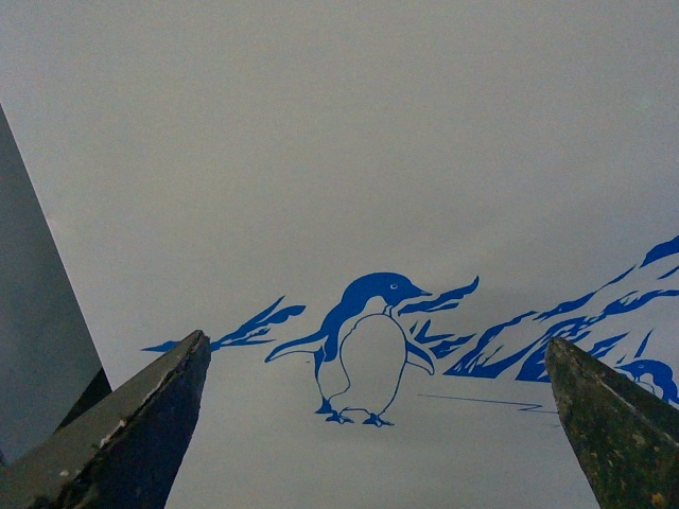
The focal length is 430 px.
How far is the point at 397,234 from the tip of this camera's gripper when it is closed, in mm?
131

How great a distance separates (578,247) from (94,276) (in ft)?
0.927

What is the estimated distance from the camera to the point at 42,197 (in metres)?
0.240

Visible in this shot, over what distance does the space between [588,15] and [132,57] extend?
20.2 cm

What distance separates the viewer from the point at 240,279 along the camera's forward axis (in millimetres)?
252

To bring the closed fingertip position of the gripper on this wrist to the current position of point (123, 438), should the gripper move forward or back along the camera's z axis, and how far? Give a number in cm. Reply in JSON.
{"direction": "back", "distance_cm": 3.5}

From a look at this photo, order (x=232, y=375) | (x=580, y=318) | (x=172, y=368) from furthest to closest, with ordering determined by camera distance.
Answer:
(x=232, y=375), (x=580, y=318), (x=172, y=368)

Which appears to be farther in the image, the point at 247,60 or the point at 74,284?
the point at 74,284

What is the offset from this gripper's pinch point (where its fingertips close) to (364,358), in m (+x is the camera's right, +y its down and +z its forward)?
(0.007, 0.041, 0.169)

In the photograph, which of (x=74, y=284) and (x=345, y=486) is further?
(x=345, y=486)

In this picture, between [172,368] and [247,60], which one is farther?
[247,60]

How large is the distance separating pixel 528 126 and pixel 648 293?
118 millimetres

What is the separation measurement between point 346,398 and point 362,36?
8.71 inches

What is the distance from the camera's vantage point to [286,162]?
8.43 inches

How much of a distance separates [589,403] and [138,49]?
223 mm

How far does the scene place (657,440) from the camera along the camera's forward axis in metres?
0.070

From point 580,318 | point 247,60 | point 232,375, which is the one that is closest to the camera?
point 247,60

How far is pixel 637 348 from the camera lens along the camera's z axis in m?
0.246

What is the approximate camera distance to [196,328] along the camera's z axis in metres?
0.275

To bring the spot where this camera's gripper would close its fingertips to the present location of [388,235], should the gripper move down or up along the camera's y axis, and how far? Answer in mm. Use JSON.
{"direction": "up", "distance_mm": 35}

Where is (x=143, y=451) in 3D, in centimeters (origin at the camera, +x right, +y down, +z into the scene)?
(-3.4, 3.3, 7.3)

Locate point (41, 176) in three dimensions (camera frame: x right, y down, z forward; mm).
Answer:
(-166, -47, 234)

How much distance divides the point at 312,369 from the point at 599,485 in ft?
0.695

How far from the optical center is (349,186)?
0.708 feet

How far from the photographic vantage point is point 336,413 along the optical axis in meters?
0.301

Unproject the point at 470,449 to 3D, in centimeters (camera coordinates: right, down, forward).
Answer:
(9.5, 13.6, 30.5)

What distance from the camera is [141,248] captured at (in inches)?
9.82
